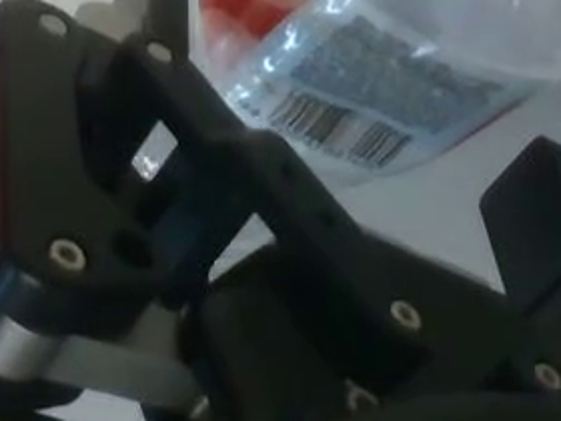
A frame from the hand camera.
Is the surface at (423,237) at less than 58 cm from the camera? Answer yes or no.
yes
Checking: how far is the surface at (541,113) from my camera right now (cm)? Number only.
34.2
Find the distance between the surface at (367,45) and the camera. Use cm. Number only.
22.1
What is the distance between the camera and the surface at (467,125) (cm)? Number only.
23.8
